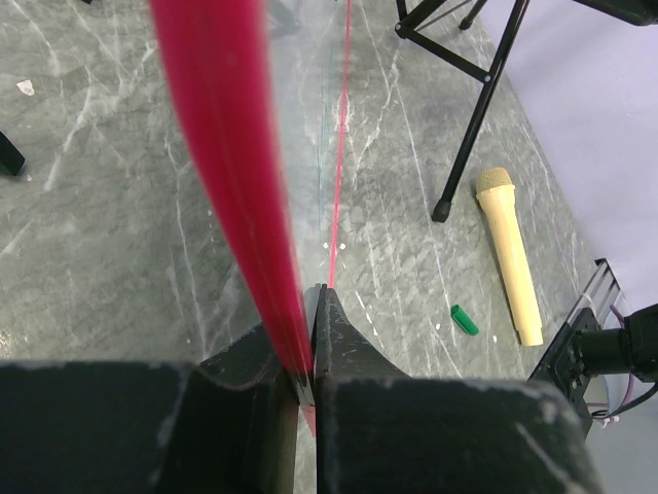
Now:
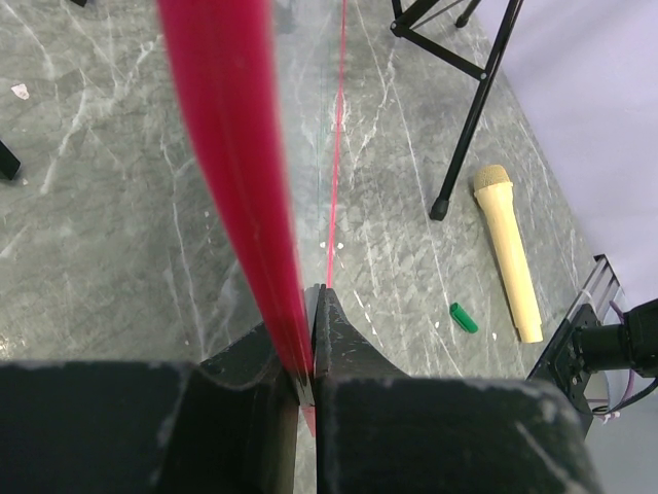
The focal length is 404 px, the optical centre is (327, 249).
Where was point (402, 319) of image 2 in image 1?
[403, 320]
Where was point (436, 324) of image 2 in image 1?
[437, 326]
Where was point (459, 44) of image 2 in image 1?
[462, 46]
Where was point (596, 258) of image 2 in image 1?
[597, 262]
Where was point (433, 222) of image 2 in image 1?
[435, 224]
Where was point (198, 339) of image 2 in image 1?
[200, 337]
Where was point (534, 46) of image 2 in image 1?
[537, 50]
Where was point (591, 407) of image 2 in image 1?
[591, 410]
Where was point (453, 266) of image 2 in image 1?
[455, 268]
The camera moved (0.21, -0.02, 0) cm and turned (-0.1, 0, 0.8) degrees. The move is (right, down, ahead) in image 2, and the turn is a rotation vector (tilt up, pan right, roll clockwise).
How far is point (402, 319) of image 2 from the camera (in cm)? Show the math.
Same point in image 1: (403, 320)
Lens distortion: small
Corrected for the turn = (403, 320) rotated by (0.1, 0, -0.8) degrees = (404, 318)
Disparity in x = 404 - 402 = 2 px, too small to triangulate
Depth ~ 39.7 cm
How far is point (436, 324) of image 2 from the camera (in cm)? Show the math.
Same point in image 1: (437, 326)
Lens distortion: small
Corrected for the turn = (437, 326) rotated by (0.1, 0, -0.8) degrees = (438, 324)
Disparity in x = 438 - 436 = 2 px, too small to triangulate
Depth ~ 42.6 cm
